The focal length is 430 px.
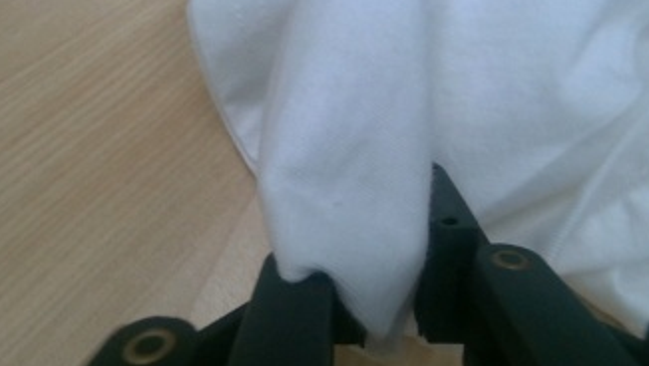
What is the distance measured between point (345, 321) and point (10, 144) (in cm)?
10.9

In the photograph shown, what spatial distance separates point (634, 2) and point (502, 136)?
0.196 ft

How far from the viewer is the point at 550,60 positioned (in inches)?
3.85

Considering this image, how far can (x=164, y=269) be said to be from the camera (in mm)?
110

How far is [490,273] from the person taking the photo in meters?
0.07

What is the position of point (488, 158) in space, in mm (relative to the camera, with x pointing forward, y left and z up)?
(98, -38, 6)

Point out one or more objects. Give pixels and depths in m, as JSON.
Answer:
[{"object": "shirt", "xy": [510, 48], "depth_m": 0.098}]

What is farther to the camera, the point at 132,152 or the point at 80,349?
the point at 132,152

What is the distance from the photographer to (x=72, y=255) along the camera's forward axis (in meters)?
0.11

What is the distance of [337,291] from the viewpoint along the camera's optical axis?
0.244 feet

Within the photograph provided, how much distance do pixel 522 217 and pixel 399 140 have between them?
4.3cm

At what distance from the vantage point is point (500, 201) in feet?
0.32

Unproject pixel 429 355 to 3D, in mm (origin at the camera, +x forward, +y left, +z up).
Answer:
(98, -24, -39)

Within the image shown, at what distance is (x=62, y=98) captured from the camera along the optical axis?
5.09 inches

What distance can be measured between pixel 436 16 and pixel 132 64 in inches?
3.74

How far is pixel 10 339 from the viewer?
10.2cm

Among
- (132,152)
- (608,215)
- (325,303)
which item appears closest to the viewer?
(325,303)

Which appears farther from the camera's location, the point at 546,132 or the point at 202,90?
the point at 202,90
